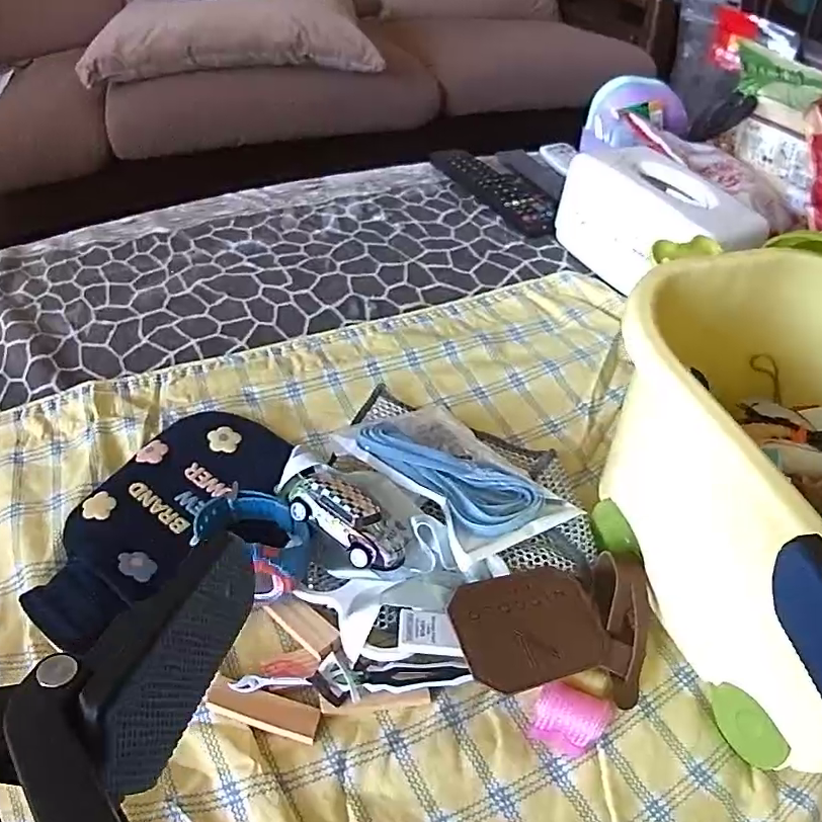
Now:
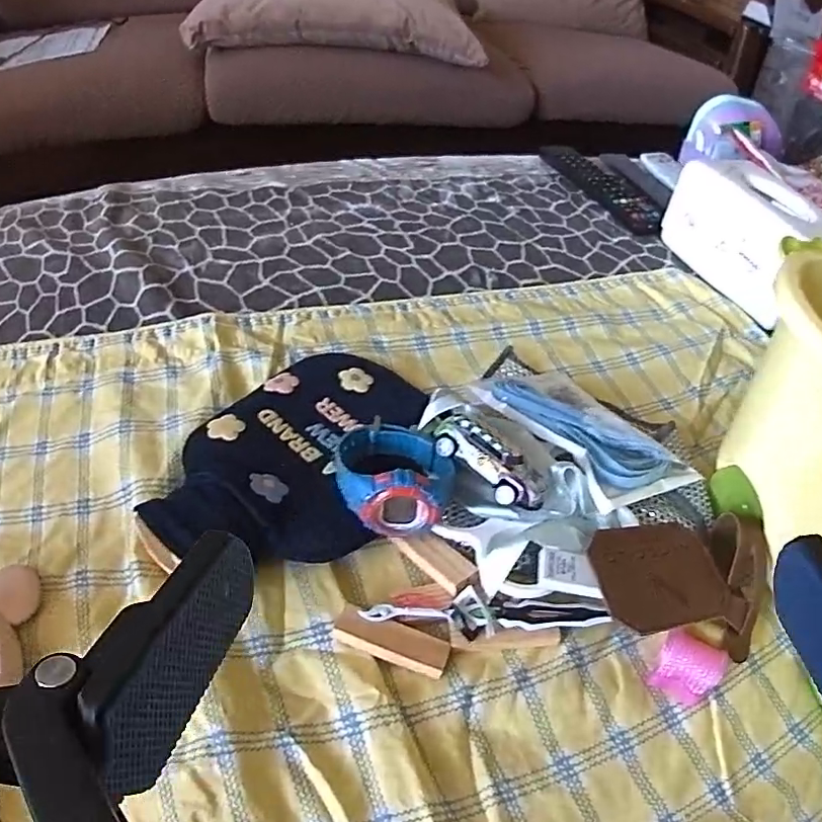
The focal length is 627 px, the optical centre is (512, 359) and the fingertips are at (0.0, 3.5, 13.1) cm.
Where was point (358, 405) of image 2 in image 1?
[227, 466]
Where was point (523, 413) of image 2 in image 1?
[385, 462]
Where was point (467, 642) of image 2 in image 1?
[335, 707]
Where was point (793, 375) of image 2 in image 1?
[648, 407]
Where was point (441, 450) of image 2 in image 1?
[296, 515]
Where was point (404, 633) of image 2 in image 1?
[273, 702]
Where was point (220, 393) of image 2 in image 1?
[97, 467]
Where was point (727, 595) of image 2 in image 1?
[606, 642]
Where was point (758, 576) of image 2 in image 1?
[642, 617]
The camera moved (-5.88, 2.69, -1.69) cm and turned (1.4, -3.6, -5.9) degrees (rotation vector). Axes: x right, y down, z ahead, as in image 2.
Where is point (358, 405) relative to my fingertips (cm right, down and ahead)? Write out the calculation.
Match in image 1: (227, 466)
Lens distortion: too large to triangulate
Depth: about 34.8 cm
Right of the camera: about -8.7 cm
Down from the camera: about 2.6 cm
Offset = (right, down, depth) - fingertips = (-8.7, 2.6, 34.8) - (0.0, 3.5, 13.1) = (-8.7, -0.9, 21.7) cm
Would the fingertips close on that exact spot? no
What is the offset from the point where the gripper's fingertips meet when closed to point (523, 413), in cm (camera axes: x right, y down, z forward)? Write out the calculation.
Match in image 1: (385, 462)
Lens distortion: small
Corrected for the turn = (385, 462) rotated by (-1.4, 3.6, 5.9) degrees = (414, 465)
Shift in x = 414 - 523 = -109 px
Pixels from centre = 414 - 512 = -98 px
Depth = (focal length * move right - pixels from centre * move ahead) / shift = (627 * (-5.88) - (-98) * (-1.69)) / (-109) = (-3686.76 - 165.62) / (-109) = -3852.38 / (-109) = 35.3 cm
Right of the camera = (x - centre x) * depth / focal length = (523 - 512) * 35.3 / 627 = 0.6 cm
Down from the camera = (y - centre y) * depth / focal length = (413 - 359) * 35.3 / 627 = 3.0 cm
Offset = (right, down, depth) - fingertips = (0.6, 3.0, 35.3) - (0.0, 3.5, 13.1) = (0.6, -0.5, 22.2) cm
Would the fingertips close on that exact spot? no
